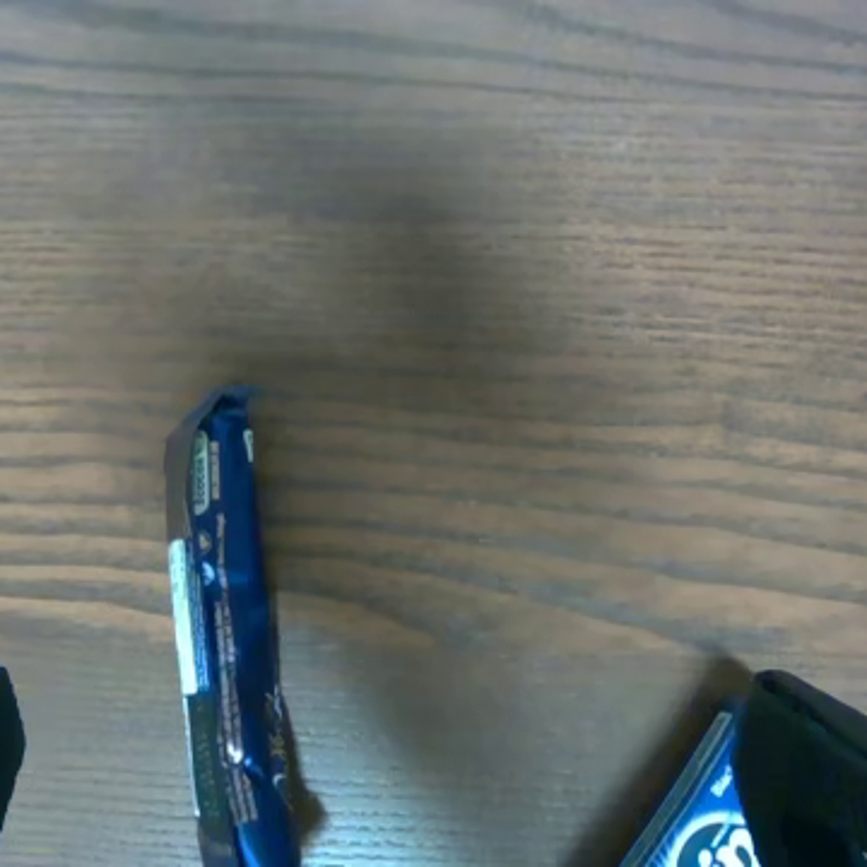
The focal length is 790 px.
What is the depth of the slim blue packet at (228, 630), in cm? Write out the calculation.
True size: about 2.8 cm
Endpoints: (177, 635), (275, 626)
Size in pixels = sqrt((275 - 177)^2 + (635 - 626)^2) = 98 px
Depth = focal length * true size / size in pixels = 790 * 2.8 / 98 = 22.6 cm
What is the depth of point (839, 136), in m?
0.276
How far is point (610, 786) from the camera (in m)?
0.224
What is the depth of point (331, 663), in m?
0.235
